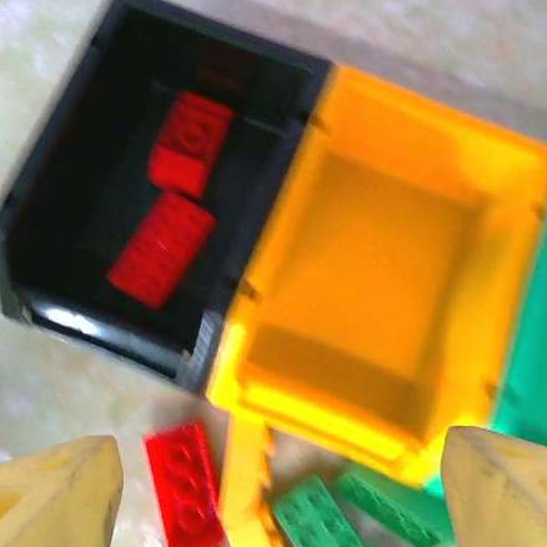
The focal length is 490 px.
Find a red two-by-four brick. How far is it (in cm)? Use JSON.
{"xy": [177, 451], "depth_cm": 27.1}
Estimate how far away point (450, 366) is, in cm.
25.5
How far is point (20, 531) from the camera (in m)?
0.060
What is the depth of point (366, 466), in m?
0.260
